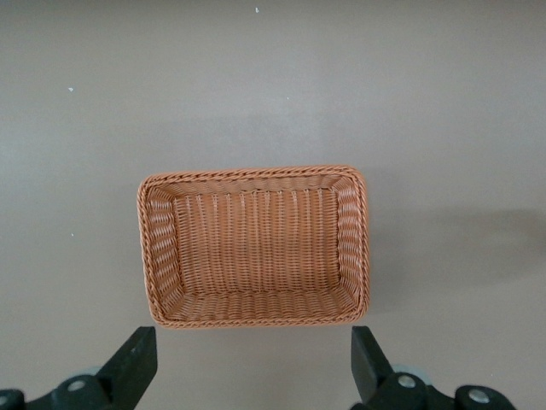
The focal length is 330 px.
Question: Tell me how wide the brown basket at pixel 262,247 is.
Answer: Looks like 23.7 centimeters.

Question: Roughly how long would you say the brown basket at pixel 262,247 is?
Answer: around 33.8 centimeters

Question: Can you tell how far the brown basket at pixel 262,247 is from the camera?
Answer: Close to 55.6 centimeters.

